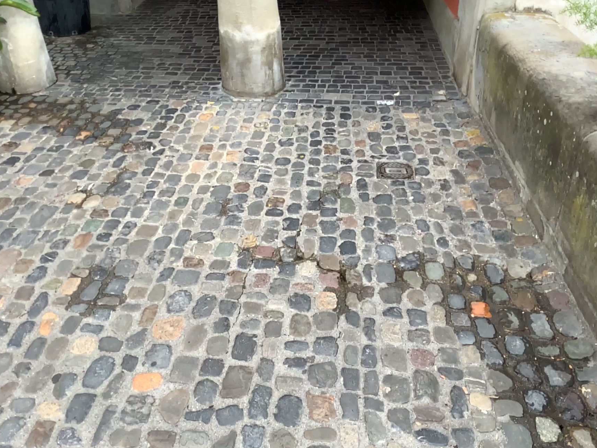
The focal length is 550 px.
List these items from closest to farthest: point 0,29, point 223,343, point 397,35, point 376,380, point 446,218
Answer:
1. point 376,380
2. point 223,343
3. point 446,218
4. point 0,29
5. point 397,35

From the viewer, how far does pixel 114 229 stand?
2.59m

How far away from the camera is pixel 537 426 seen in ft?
5.62

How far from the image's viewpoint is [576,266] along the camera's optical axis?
207 cm

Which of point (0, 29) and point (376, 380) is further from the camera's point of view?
point (0, 29)

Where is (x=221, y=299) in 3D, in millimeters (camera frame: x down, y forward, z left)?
(303, 2190, 310)

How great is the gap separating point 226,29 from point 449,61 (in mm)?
1674

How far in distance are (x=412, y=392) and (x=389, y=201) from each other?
119cm

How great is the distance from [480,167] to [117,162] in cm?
204

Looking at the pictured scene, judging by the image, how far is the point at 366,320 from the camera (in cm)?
210

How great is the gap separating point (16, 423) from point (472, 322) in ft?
5.32

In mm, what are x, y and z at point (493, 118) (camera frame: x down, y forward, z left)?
(-590, 3096, -1084)

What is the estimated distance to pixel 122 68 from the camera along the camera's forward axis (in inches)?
175

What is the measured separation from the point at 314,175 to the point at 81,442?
181 cm

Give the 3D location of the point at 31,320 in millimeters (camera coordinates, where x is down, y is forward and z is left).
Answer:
(371, 2085, 1027)

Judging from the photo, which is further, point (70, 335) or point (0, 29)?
point (0, 29)

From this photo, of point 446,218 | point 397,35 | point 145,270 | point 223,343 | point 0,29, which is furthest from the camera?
point 397,35

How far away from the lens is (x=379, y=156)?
317 centimetres

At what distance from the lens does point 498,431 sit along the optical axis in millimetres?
1694

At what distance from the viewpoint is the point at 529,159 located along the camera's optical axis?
2.54 meters

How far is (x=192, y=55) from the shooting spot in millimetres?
4647

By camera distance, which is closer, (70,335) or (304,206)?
(70,335)

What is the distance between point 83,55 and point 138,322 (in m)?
3.47
